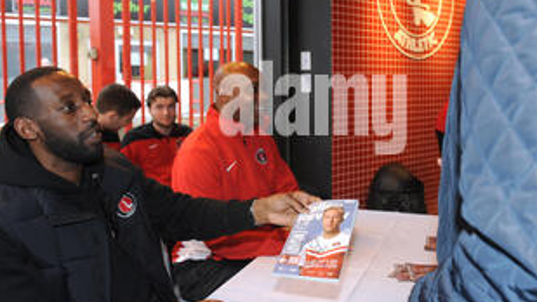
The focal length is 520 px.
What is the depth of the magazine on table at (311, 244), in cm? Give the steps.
Edges: (275, 272), (357, 201)
True size ~ 32.2 cm
Apparent size = sqrt((357 - 275)**2 + (272 - 201)**2) = 108 px
Distance = focal length * true size / apparent size = 520 * 32.2 / 108 = 155.0 cm
